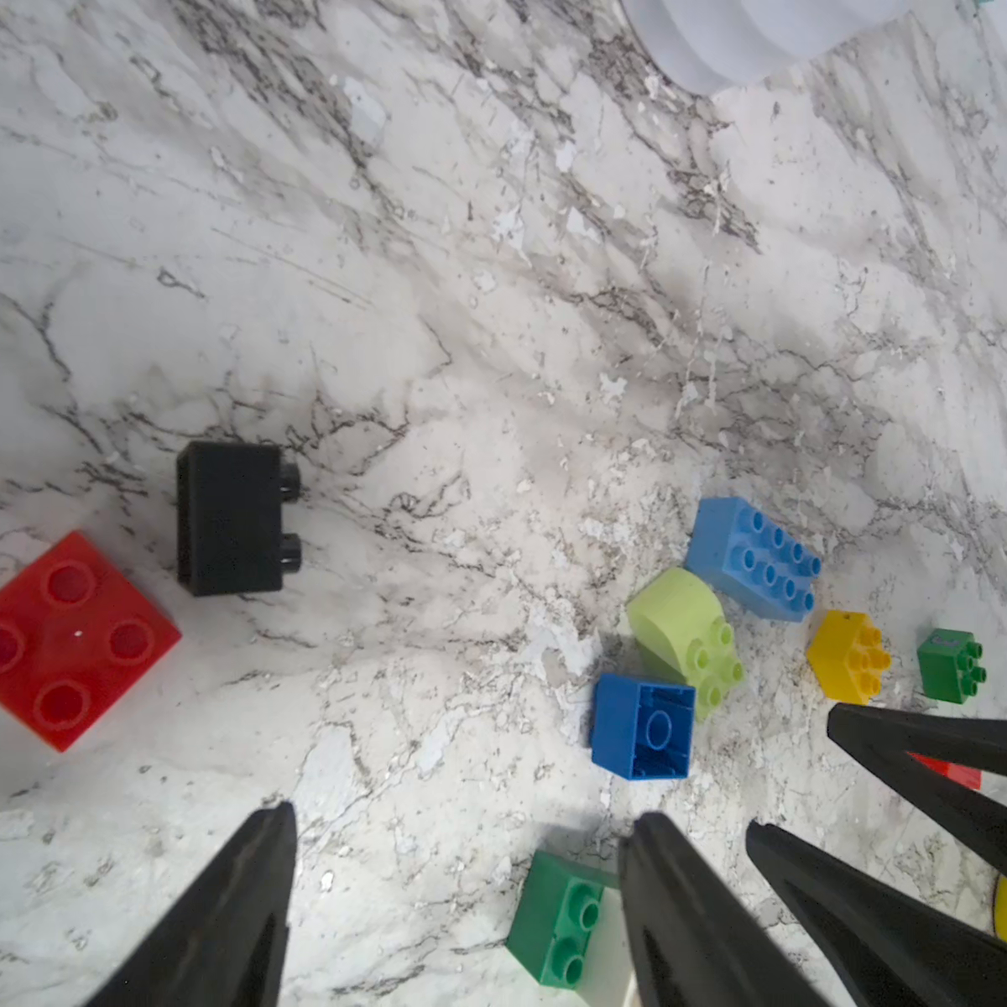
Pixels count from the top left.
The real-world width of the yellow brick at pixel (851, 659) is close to 0.04 m.
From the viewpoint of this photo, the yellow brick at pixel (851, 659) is 0.29 m away.
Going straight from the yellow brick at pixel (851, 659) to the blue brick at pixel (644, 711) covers 0.15 m.
